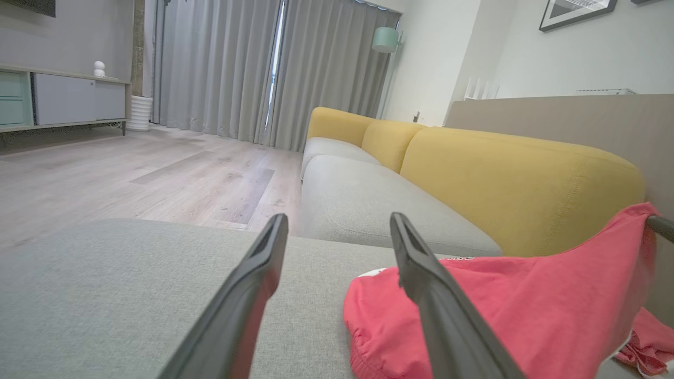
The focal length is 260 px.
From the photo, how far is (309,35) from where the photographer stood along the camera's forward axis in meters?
3.207

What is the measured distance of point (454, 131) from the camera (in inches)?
51.15

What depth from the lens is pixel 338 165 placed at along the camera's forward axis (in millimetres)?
1257

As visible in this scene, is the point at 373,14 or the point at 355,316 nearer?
the point at 355,316

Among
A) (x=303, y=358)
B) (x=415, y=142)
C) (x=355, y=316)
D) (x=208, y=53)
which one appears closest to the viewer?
(x=303, y=358)

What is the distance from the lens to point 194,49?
307.3 cm

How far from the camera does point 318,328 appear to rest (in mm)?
258

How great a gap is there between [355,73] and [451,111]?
2008mm

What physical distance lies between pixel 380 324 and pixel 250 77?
365.5 centimetres

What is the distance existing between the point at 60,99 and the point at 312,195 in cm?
194.4

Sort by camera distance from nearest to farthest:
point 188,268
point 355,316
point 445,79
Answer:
point 355,316
point 188,268
point 445,79

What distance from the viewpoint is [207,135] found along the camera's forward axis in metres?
3.310

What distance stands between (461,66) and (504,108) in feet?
2.064

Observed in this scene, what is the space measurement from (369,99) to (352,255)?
3489 millimetres

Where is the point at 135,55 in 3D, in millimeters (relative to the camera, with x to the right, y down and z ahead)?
(-2024, -1470, 2473)

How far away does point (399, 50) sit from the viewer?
10.128 ft

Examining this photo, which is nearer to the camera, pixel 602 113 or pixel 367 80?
pixel 602 113

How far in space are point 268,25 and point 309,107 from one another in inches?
42.86

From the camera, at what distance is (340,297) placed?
12.17 inches

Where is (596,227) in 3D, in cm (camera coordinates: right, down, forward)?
(71.0, 7.0, 67.5)

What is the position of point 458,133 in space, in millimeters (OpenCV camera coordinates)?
(590, -328, 1240)

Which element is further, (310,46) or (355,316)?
(310,46)

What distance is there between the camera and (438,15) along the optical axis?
2.209m
